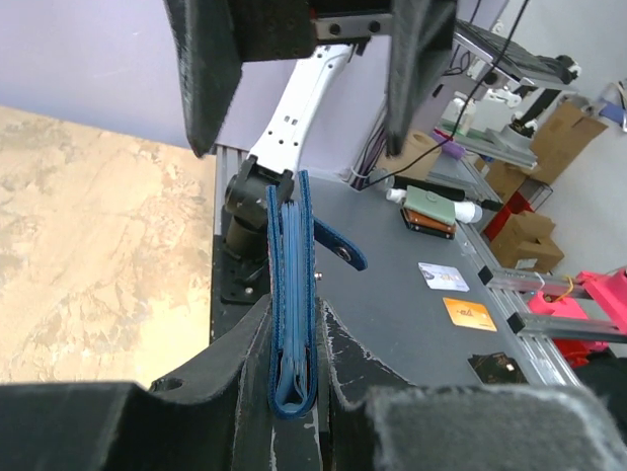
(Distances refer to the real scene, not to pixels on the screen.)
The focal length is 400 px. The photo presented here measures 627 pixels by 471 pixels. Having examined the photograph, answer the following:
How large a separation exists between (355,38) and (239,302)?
0.38 metres

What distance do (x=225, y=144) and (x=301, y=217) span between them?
702 mm

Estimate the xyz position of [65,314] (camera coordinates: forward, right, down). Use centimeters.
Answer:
(42.2, -26.7, 8.5)

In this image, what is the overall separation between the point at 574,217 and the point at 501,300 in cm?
223.6

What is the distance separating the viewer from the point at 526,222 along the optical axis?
2.47m

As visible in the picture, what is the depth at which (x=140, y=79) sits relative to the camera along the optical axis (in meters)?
0.67

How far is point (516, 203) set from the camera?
2.81 meters

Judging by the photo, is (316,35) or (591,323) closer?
(316,35)

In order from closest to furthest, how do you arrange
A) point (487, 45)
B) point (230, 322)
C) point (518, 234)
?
point (230, 322), point (487, 45), point (518, 234)

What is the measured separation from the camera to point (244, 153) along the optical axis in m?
0.81

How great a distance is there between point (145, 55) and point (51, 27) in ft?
0.44

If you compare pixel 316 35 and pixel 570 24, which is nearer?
pixel 316 35

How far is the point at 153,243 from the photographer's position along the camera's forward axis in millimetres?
544

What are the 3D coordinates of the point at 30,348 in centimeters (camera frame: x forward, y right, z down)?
(38.4, -27.7, 11.1)

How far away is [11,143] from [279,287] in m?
0.66

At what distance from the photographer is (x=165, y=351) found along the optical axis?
1.418 ft

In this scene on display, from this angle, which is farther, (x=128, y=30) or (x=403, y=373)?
(x=128, y=30)

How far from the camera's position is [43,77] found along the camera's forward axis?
0.65 m

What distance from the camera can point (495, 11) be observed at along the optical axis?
0.72m

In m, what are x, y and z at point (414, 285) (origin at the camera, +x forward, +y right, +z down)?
(0.668, 0.172, 0.084)

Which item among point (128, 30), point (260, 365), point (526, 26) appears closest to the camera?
point (260, 365)

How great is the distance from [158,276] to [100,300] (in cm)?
7.5

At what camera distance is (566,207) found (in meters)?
2.57
